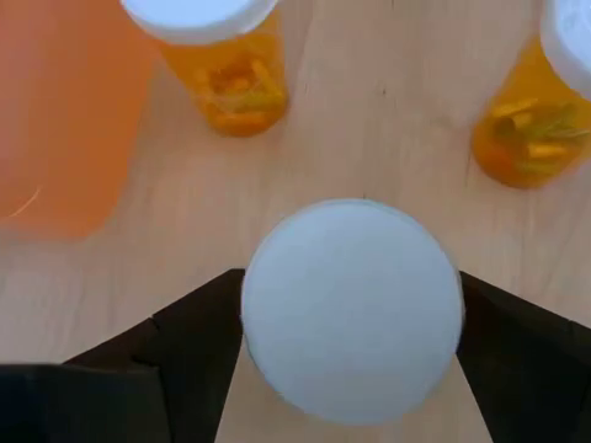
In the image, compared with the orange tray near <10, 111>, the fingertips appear lower.
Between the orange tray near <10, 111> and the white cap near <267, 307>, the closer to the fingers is the white cap.
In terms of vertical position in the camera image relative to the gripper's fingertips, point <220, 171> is further up.
